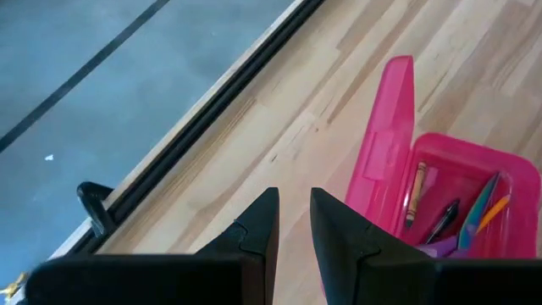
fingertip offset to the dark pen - Right 21.0 cm, then down 12.7 cm, then forward 19.7 cm.
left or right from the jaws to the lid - Right.
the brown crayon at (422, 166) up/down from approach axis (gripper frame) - Down 8.1 cm.
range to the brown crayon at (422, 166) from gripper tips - 31.3 cm.
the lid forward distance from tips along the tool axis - 10.1 cm.
